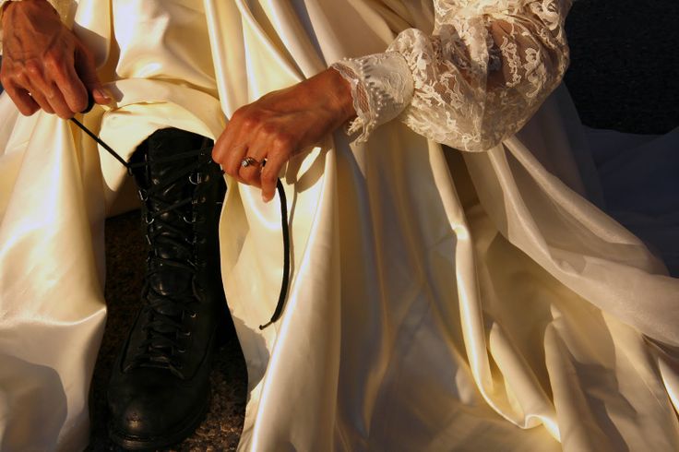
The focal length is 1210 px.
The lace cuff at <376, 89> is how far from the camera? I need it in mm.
~1213mm
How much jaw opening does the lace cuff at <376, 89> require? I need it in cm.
~8.8cm
